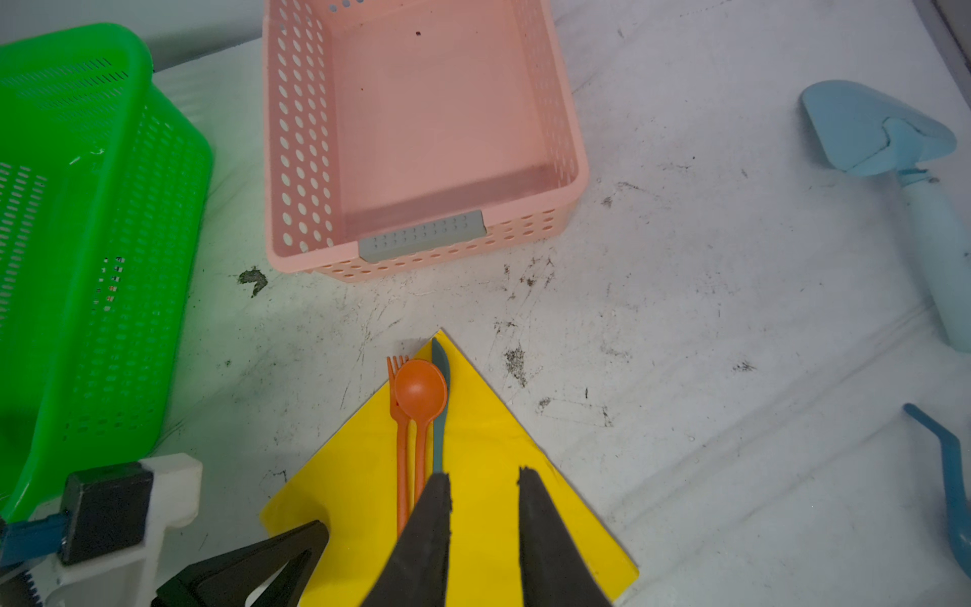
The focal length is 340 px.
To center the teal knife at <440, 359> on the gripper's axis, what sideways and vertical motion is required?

Left: 2.8 cm and down: 7.5 cm

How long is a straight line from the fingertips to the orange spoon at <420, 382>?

About 16.2 cm

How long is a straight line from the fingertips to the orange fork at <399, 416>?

About 18.2 cm

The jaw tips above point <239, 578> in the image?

Yes

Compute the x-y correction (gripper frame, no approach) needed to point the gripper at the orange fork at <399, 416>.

Left: 5.9 cm and down: 10.8 cm

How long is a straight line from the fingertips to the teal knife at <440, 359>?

About 17.5 cm

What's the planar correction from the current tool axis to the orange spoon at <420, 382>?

Left: 4.1 cm and down: 7.9 cm

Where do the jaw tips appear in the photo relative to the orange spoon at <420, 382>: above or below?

Below

